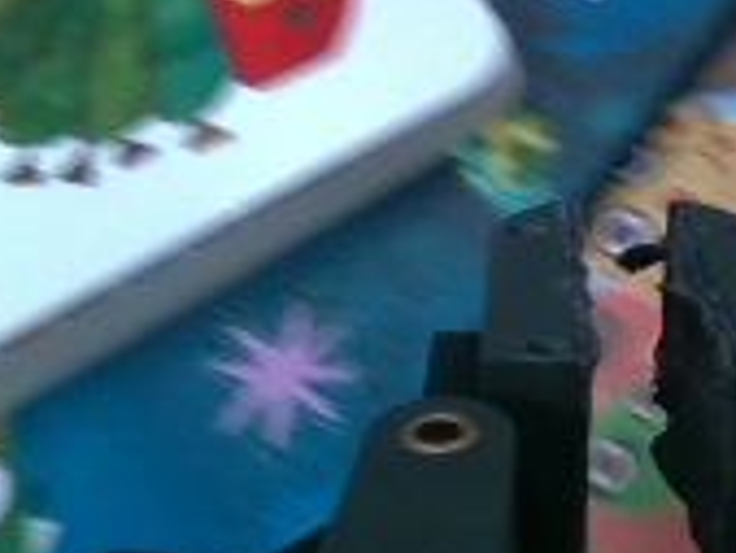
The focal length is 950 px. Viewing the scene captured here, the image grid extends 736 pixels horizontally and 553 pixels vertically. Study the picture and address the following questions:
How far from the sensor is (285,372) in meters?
0.139

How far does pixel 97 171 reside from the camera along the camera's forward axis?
0.500 ft

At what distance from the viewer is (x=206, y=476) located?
136 millimetres

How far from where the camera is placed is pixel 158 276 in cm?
14.3

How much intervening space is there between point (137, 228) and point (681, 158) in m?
0.082

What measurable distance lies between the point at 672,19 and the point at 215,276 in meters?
0.081

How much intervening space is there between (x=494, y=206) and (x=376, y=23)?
36 millimetres

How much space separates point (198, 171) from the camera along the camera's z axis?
14.7 cm

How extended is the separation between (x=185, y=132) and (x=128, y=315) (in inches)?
1.13

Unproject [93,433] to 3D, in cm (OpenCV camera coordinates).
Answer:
(-3.8, 2.2, 14.7)

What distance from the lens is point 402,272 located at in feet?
0.457

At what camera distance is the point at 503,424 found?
6.9cm

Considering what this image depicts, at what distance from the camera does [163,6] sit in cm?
16.6

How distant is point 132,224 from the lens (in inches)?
5.73

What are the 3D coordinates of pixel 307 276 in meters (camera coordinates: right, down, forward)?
(-0.008, 0.000, 0.145)

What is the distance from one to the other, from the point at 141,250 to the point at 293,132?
0.027 metres

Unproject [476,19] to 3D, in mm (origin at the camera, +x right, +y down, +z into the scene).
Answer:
(17, -40, 144)

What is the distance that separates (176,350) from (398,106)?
1.92 inches
